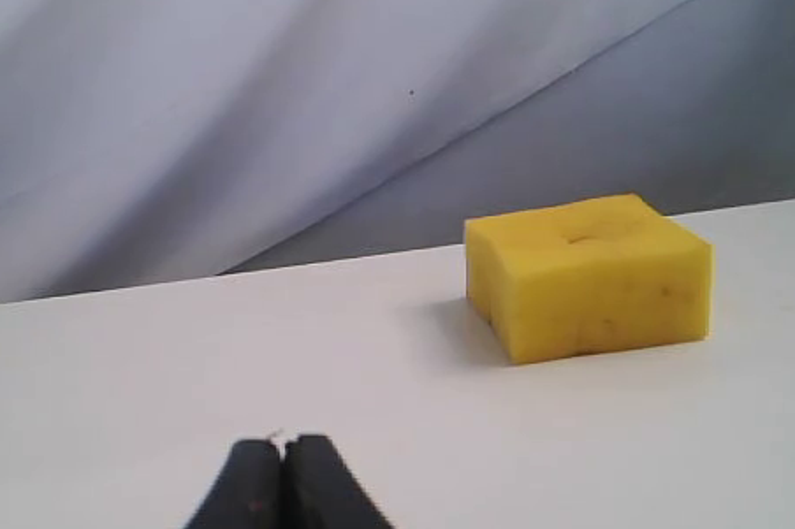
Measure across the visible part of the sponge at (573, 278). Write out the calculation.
Real size ≈ 13.9 cm
Edge pixels: (469, 293), (711, 260)
Apparent size = √((711 − 469)² + (293 − 260)²) = 244 px
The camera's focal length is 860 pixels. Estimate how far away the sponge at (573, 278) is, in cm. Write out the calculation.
Depth = focal length × real size ÷ apparent size = 860 × 13.9 ÷ 244 = 49.0 cm
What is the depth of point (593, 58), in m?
0.868
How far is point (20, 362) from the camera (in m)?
0.575
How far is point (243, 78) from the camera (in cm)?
82.5
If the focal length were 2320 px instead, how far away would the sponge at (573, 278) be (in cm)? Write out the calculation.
Depth = focal length × real size ÷ apparent size = 2320 × 13.9 ÷ 244 = 132.2 cm
